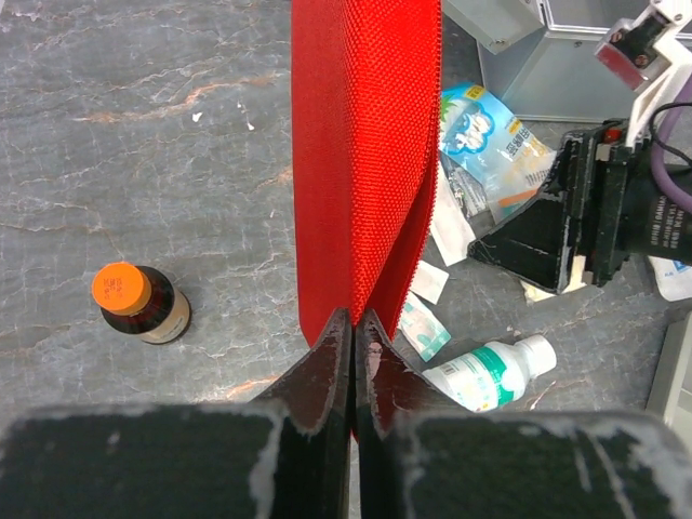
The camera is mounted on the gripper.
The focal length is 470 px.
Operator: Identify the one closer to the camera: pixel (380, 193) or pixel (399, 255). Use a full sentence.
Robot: From the camera's viewpoint, the closer of pixel (380, 193) and pixel (399, 255) is pixel (380, 193).
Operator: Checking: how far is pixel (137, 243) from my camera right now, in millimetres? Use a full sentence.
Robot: The depth of pixel (137, 243) is 377 millimeters.
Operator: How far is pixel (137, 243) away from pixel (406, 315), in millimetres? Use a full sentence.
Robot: The segment joining pixel (137, 243) and pixel (406, 315) has a length of 222 millimeters.
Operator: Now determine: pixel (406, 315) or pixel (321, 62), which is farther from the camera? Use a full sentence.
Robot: In this photo, of pixel (406, 315) and pixel (321, 62), the more distant one is pixel (406, 315).
